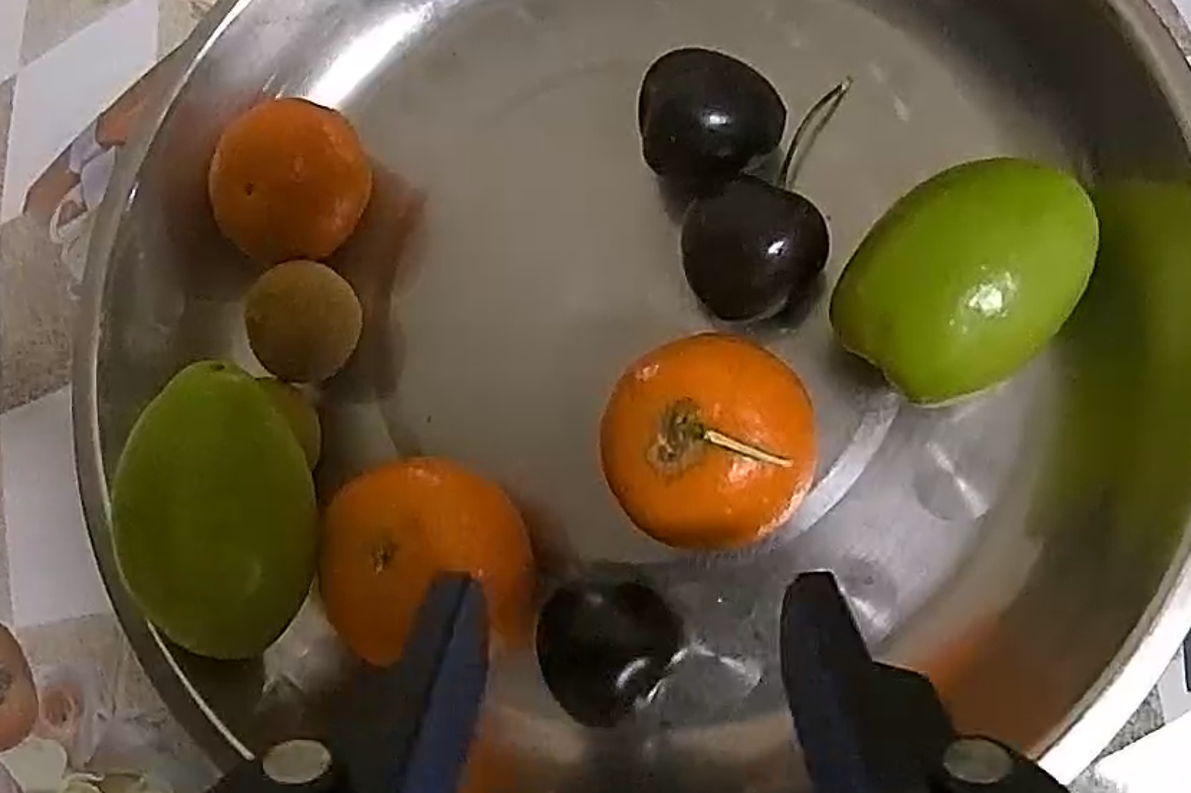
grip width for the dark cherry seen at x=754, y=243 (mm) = 27
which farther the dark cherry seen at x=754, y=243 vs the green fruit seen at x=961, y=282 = dark cherry
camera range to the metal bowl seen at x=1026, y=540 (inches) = 6.0
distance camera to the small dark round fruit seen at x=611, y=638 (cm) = 14.6
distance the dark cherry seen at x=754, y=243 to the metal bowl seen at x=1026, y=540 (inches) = 3.0
